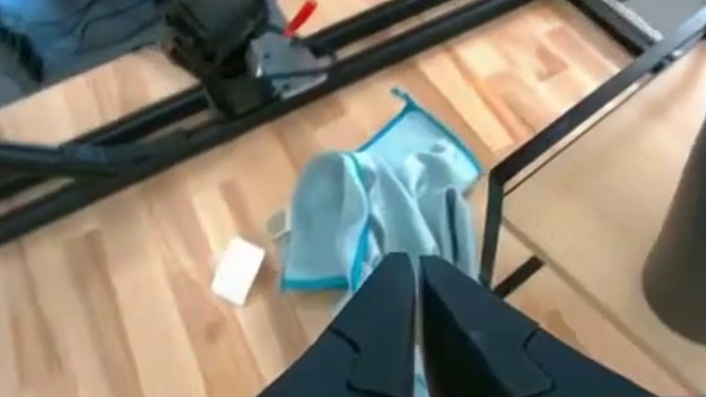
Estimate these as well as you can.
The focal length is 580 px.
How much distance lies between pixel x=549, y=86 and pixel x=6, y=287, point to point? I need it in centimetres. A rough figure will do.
55 centimetres or so.

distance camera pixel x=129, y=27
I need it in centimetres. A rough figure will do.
178 centimetres or so.

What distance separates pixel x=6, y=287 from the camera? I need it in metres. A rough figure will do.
That's 0.54 metres.

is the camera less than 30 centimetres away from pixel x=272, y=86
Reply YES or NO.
NO

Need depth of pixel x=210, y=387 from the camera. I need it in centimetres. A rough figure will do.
Depth: 46 centimetres.

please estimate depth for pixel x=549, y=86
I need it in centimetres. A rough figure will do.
Roughly 57 centimetres.

